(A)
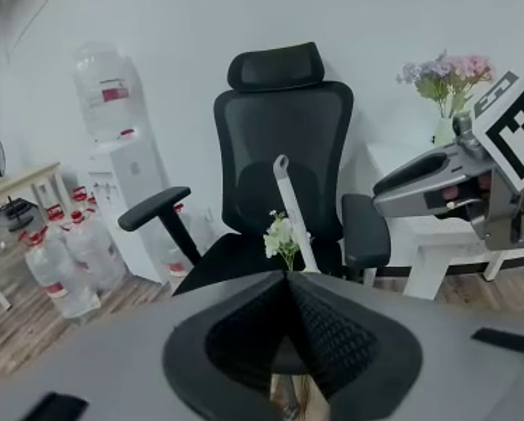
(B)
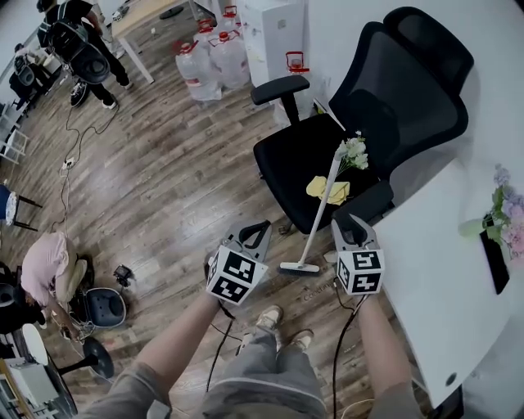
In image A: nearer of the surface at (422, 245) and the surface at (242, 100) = surface at (422, 245)
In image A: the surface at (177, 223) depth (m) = 0.689
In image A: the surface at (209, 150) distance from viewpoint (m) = 1.025
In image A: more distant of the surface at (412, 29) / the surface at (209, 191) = surface at (209, 191)
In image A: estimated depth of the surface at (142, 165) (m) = 1.073
